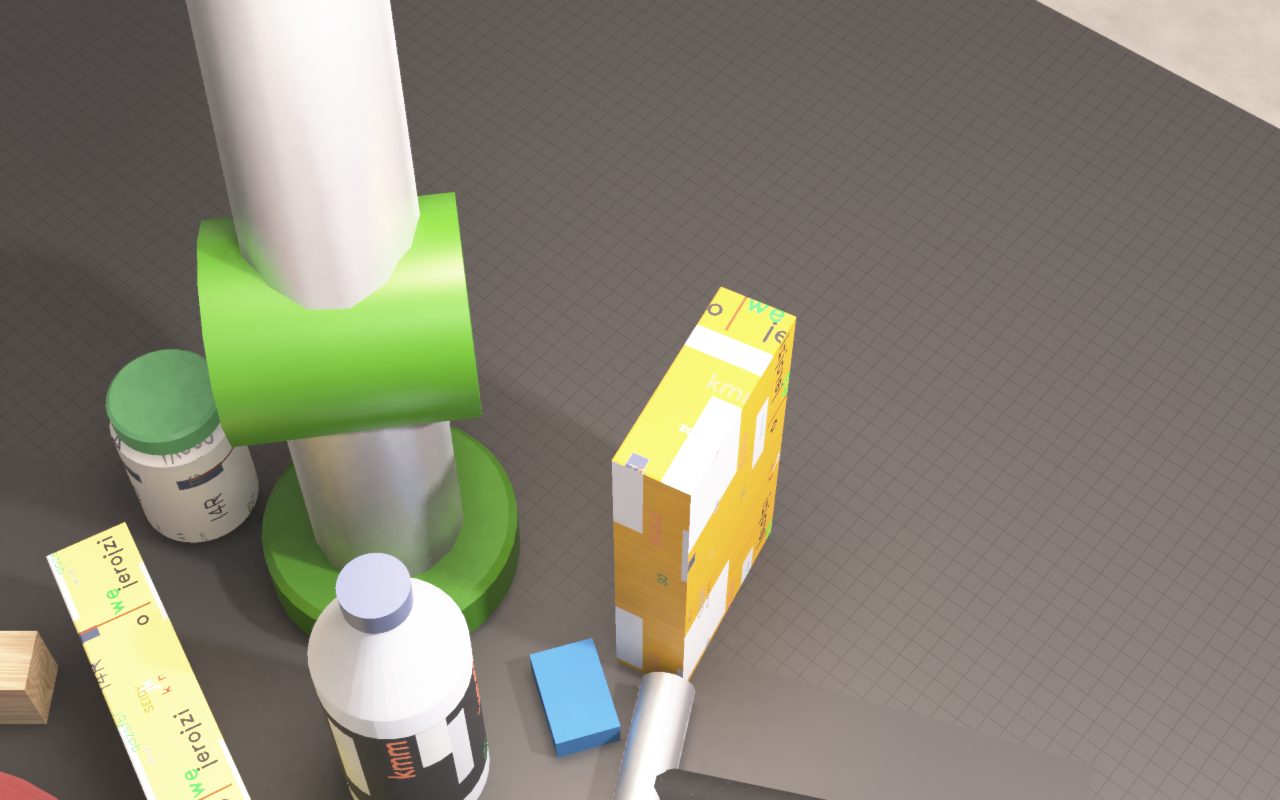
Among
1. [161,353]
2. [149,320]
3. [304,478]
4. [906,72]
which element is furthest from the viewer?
[906,72]

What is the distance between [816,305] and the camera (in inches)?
40.24

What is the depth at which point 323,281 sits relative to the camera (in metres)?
0.709

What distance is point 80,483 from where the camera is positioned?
0.952m

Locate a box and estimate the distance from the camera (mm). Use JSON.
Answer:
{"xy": [699, 484], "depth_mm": 738}

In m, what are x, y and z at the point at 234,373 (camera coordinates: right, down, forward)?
(-0.163, -0.011, 0.718)

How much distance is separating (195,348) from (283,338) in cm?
30.8

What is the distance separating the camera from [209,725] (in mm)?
770

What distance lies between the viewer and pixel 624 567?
80.9 cm

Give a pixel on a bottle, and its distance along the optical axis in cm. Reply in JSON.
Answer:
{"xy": [399, 686], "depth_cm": 73.5}

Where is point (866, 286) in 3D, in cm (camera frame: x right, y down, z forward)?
(13.1, -6.5, 103.0)

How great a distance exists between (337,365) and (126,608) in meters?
0.173

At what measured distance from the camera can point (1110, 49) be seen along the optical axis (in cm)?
114.0

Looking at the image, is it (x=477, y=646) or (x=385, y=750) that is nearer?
(x=385, y=750)

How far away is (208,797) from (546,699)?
177 mm

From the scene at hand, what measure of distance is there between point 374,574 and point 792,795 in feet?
0.778

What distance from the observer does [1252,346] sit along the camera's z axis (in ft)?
3.298

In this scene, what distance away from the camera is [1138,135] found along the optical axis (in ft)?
3.602

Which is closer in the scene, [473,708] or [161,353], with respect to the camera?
[473,708]
